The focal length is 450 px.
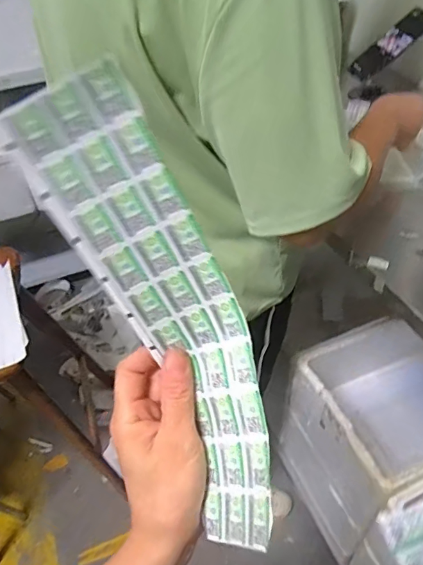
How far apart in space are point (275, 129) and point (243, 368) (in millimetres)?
246

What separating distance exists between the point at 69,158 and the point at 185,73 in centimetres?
24.0

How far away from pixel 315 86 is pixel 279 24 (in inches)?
2.41

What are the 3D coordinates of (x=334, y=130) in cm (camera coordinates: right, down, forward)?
(11.5, -14.2, 41.8)

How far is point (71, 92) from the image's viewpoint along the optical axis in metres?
0.204

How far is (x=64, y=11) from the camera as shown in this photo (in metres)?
0.455

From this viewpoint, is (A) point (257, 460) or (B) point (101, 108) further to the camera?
(A) point (257, 460)

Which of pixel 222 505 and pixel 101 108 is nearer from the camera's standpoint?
pixel 101 108

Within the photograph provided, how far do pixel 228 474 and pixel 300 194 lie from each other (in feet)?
0.936

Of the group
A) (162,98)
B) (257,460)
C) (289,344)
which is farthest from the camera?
(289,344)

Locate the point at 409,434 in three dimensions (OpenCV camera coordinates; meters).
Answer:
(0.456, 0.350, 1.039)

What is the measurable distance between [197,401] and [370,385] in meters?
0.952

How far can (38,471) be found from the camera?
1475 millimetres

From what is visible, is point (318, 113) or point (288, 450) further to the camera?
point (288, 450)

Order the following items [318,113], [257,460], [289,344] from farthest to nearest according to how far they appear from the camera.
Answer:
[289,344] → [318,113] → [257,460]

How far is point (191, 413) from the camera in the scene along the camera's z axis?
0.274 m

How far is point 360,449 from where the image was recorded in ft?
2.874

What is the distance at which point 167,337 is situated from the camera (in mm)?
278

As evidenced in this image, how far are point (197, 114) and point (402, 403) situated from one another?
2.992ft

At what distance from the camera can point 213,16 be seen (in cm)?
36.5

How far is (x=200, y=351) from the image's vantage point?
0.282 metres

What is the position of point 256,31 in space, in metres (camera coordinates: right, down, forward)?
(0.037, -0.206, 0.366)

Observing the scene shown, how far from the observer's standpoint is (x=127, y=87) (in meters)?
0.209
